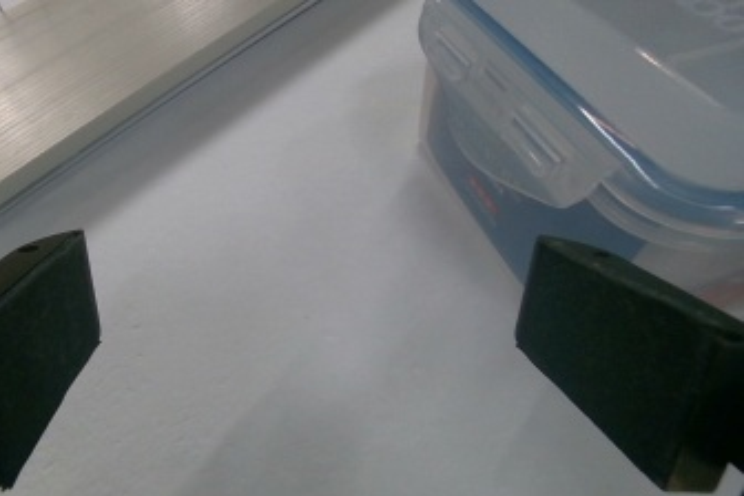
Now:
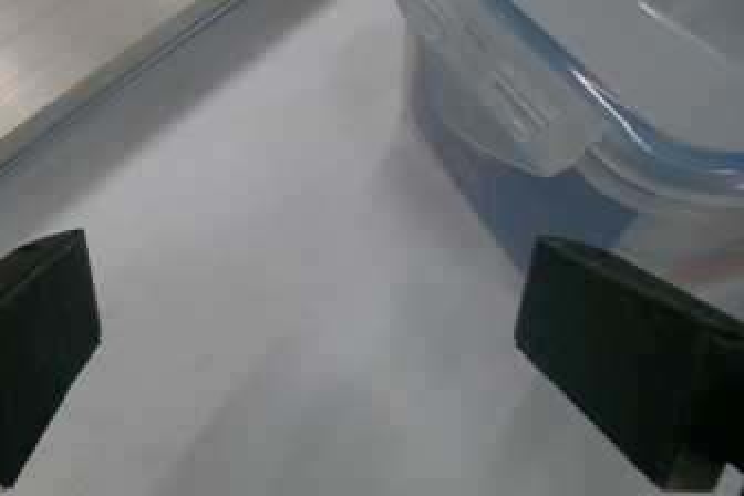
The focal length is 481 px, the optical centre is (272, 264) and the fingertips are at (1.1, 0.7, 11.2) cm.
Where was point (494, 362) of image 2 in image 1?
[507, 381]
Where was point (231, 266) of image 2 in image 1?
[255, 283]
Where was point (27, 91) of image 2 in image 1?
[64, 112]
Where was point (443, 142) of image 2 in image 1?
[461, 174]
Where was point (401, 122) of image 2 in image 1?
[419, 154]
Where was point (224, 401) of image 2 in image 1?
[249, 411]
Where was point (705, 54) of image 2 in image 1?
[705, 103]
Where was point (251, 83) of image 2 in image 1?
[275, 112]
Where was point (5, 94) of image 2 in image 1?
[43, 114]
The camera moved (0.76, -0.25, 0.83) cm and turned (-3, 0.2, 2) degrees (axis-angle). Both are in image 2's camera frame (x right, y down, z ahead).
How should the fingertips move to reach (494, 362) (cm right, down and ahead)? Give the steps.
Match in image 1: (507, 381)
Lens distortion: small, but the shift is too small to rely on once the turn is undone
Estimated depth ≈ 13.1 cm
Right of the camera = (x - centre x) * depth / focal length = (494 - 272) * 13.1 / 481 = 6.0 cm
Down from the camera = (y - centre y) * depth / focal length = (362 - 264) * 13.1 / 481 = 2.7 cm
Offset = (right, down, depth) - fingertips = (6.0, 2.7, 13.1) - (1.1, 0.7, 11.2) = (4.9, 2.0, 1.9) cm
Between the fingers? no
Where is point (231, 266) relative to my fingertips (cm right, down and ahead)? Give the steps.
Match in image 1: (255, 283)
Lens distortion: small
Without the rotation = (255, 283) rotated by (3, -0.2, -2) degrees = (254, 258)
Shift in x = 254 - 231 = 23 px
Pixels from centre = 254 - 272 = -18 px
Depth = (focal length * move right - pixels from centre * move ahead) / shift = (481 * 0.76 - (-18) * 0.83) / 23 = (365.56 - (-14.94)) / 23 = 380.5 / 23 = 16.5 cm
Right of the camera = (x - centre x) * depth / focal length = (231 - 272) * 16.5 / 481 = -1.4 cm
Down from the camera = (y - centre y) * depth / focal length = (266 - 264) * 16.5 / 481 = 0.1 cm
Offset = (right, down, depth) - fingertips = (-1.4, 0.1, 16.5) - (1.1, 0.7, 11.2) = (-2.5, -0.6, 5.3) cm
Between the fingers? no
